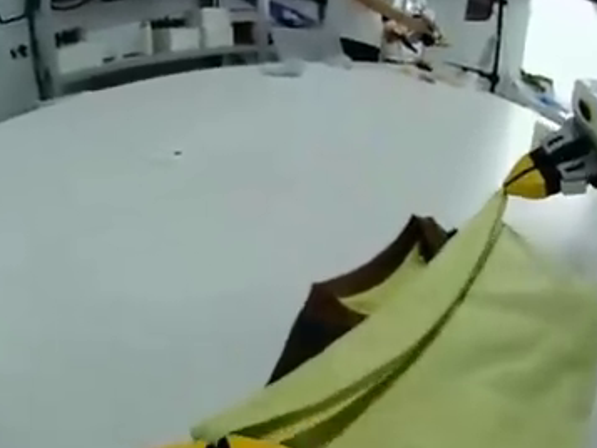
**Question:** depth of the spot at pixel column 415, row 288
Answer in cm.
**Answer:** The depth of the spot at pixel column 415, row 288 is 23 cm.

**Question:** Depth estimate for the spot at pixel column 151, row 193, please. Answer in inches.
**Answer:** The camera sees the spot at pixel column 151, row 193 at a depth of 13 in.

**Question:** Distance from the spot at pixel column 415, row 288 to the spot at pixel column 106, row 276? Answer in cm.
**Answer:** A straight line from the spot at pixel column 106, row 276 to the spot at pixel column 415, row 288 would be 22 cm long.

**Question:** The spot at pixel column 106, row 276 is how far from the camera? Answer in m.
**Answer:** Looking through the camera, the spot at pixel column 106, row 276 is about 0.23 m away.

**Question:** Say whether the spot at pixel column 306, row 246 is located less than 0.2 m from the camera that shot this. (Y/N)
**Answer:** N

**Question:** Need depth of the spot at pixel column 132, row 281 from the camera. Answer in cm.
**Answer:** The spot at pixel column 132, row 281 lies at roughly 23 cm from the camera.

